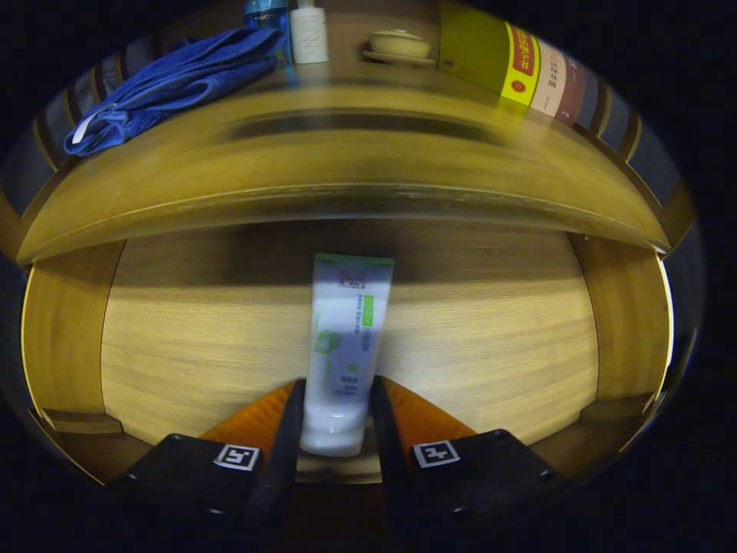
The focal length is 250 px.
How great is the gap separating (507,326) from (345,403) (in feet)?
0.451

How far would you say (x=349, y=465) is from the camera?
0.402 ft

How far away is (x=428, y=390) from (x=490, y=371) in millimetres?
52

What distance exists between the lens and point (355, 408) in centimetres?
12.1

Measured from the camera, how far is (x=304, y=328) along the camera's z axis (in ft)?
0.510

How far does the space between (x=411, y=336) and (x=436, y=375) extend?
3.7 cm

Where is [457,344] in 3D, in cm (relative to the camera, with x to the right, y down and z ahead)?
(6.4, 5.4, 16.4)

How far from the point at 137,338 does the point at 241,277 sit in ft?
0.366

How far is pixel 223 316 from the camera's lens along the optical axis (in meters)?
0.150

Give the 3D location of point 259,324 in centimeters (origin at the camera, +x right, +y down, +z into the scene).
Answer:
(-7.1, 3.6, 15.2)

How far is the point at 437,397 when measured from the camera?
0.482ft

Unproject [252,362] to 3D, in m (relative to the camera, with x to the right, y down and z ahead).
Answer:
(-0.074, 0.064, 0.140)

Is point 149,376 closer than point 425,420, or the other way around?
point 425,420

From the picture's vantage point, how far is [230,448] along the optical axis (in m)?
0.054

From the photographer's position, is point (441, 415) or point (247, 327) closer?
point (441, 415)

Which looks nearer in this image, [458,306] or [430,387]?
[430,387]

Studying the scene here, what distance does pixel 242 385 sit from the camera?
0.133 m

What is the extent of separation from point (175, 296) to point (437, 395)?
20.9cm

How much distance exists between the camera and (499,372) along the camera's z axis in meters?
0.159

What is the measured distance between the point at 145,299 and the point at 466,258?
0.266m

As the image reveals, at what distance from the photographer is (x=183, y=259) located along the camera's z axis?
0.163 metres
